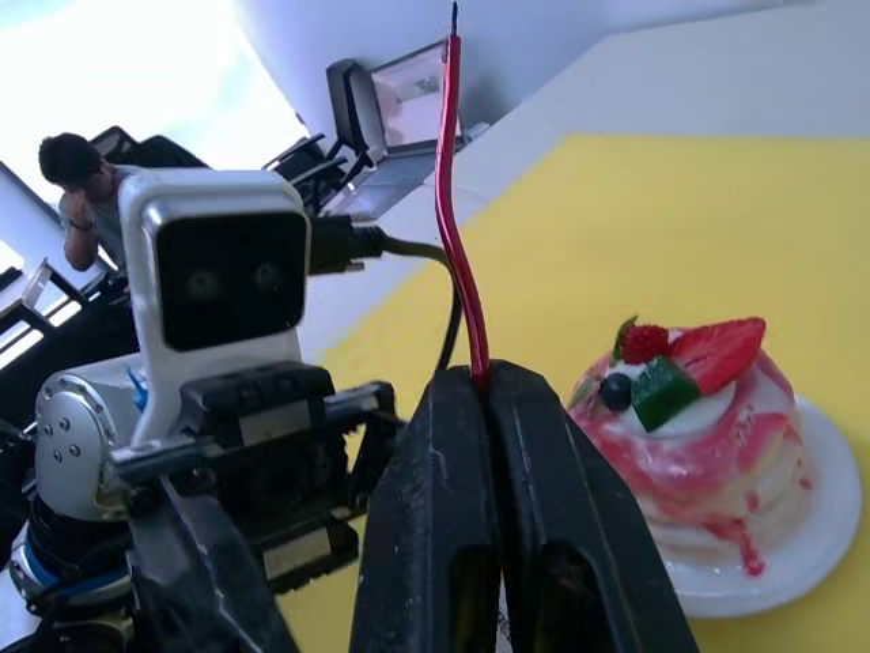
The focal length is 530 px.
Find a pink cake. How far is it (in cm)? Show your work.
Location: (695, 422)
Endpoints: (639, 326), (781, 538)
Size in the image = √((781 − 639)² + (538 − 326)²) = 255 px
Real size ≈ 9.6 cm
Depth = focal length × real size / size in the image = 530 × 9.6 / 255 = 20.0 cm
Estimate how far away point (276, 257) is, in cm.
15.2
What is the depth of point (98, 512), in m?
0.237
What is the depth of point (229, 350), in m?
0.160
